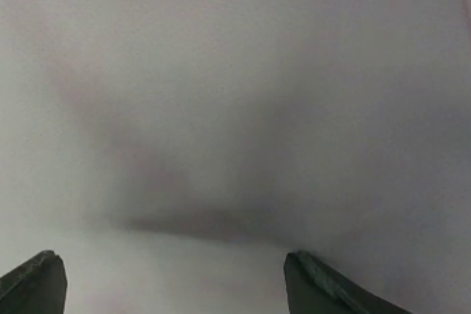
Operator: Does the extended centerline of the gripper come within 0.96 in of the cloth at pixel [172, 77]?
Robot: no
